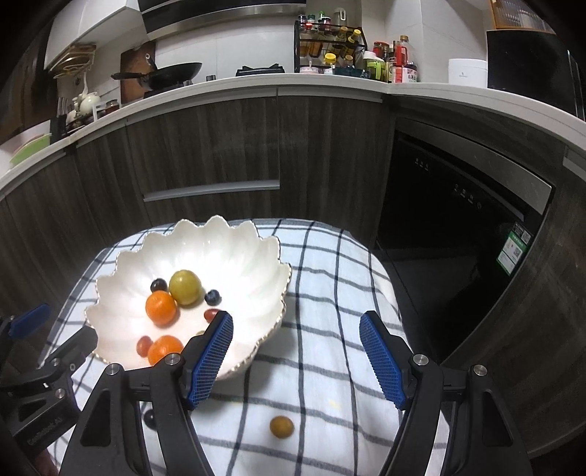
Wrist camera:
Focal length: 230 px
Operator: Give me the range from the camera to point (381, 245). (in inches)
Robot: I'd say 34.4 in.
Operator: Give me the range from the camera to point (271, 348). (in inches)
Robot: I'd say 9.6 in.
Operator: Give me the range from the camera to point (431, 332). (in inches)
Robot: I'd say 20.7 in.
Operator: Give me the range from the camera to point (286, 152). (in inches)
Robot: I'd say 28.3 in.
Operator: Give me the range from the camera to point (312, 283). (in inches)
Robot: I'd say 12.7 in.
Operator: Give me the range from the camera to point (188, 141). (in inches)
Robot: I'd say 25.9 in.
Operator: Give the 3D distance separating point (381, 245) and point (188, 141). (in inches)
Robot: Somewhere around 33.0 in.
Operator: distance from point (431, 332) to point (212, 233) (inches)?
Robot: Straight line: 23.7 in.
